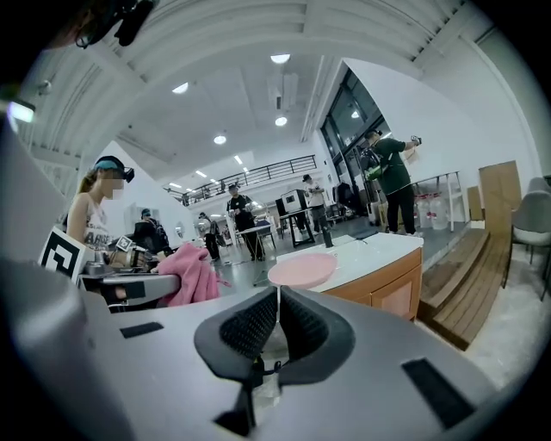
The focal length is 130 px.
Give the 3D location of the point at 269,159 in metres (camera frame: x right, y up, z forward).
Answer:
(-0.437, 3.006, 5.792)

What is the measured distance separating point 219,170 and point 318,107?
5.045 metres

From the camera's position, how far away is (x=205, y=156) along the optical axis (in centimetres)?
526.1

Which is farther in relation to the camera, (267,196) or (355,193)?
(267,196)

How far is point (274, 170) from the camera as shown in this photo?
5787 mm

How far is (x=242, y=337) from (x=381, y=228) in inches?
120.93

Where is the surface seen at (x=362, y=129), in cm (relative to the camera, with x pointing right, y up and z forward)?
(249.2, 276.8, 296.0)

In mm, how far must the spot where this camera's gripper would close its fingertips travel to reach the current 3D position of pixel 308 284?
333

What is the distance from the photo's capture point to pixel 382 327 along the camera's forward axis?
4.2cm

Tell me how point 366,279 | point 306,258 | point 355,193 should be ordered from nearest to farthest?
point 366,279 → point 306,258 → point 355,193

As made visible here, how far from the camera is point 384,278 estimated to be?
0.369m

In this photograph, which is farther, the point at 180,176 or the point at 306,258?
the point at 180,176

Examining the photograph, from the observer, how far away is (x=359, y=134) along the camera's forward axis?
3.174 m

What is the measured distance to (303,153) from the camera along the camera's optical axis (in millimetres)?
5827

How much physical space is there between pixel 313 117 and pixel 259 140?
105.12 inches

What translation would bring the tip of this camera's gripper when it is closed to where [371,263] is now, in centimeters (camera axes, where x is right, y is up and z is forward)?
(34.4, -9.4, 29.6)

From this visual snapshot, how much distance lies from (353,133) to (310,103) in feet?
6.619

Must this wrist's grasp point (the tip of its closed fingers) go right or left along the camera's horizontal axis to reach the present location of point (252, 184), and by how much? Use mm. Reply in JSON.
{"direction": "left", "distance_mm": 1146}

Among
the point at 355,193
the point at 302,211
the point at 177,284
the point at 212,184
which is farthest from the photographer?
the point at 212,184

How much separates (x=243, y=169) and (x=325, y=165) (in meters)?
3.735

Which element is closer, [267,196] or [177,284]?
[177,284]

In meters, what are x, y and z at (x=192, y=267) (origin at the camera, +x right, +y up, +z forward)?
(-0.124, -0.064, 0.164)

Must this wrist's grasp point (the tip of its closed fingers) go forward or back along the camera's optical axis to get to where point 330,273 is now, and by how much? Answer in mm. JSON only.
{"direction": "forward", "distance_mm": 306}

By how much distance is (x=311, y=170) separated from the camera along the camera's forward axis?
18.782 feet

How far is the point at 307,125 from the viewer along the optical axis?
196.51 inches

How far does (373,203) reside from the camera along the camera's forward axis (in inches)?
102.66

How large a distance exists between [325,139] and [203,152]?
18.492 ft
